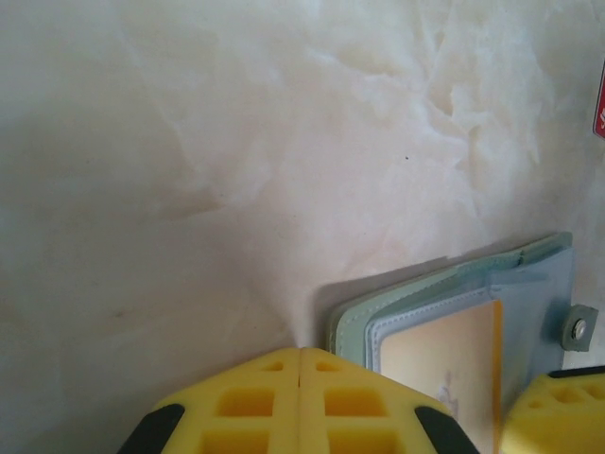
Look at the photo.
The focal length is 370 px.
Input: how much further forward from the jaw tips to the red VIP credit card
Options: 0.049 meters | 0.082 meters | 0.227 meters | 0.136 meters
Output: 0.136 meters
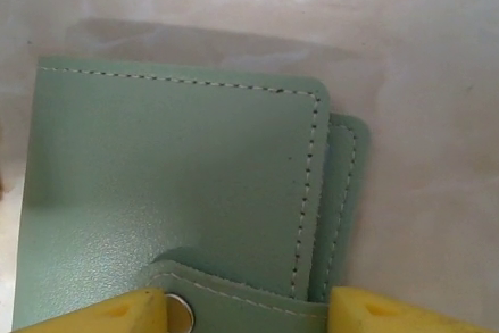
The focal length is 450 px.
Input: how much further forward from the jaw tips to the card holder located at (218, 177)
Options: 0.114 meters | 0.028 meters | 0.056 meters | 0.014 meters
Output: 0.014 meters
